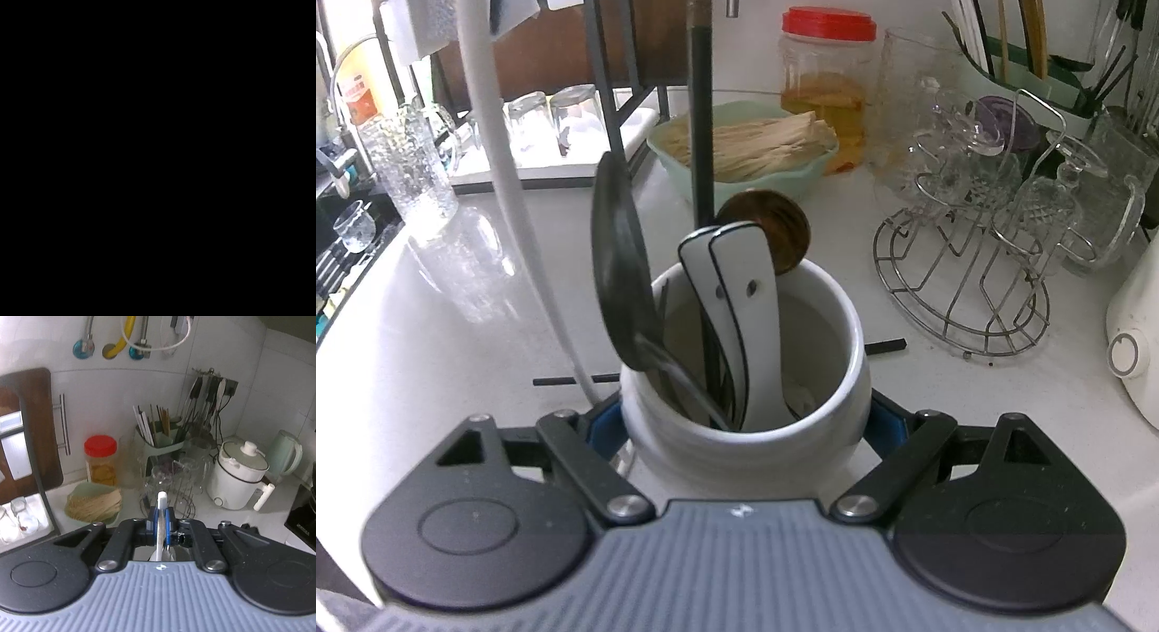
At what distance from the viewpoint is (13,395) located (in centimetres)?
27.2

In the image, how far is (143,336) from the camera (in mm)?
392

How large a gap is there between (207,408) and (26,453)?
601 mm

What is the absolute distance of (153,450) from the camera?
55.5 cm

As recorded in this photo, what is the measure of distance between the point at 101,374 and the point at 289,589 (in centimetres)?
52.2

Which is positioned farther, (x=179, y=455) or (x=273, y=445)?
(x=273, y=445)

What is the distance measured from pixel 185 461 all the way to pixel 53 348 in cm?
48.0

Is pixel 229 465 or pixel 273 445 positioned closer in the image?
pixel 229 465

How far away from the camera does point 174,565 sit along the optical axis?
61 mm

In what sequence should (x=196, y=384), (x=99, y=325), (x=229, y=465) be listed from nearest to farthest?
(x=99, y=325)
(x=229, y=465)
(x=196, y=384)

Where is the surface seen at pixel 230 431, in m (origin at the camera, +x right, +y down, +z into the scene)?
(0.464, -0.271, 1.076)

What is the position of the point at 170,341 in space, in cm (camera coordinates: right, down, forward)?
(3.6, -42.3, 47.1)

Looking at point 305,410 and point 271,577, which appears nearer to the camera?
point 271,577

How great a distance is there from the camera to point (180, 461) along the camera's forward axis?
533 mm

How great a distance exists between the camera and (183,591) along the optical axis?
0.156ft

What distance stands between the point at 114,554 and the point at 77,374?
18.00 inches

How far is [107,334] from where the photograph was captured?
13.81 inches

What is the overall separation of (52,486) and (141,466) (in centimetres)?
26.1

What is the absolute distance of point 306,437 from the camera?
78.3cm

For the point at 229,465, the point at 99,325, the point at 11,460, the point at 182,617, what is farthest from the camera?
the point at 229,465

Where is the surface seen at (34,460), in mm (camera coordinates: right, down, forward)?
(-223, -23, 273)

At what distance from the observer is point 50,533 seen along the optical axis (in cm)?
38.8

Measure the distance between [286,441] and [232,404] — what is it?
1.265ft
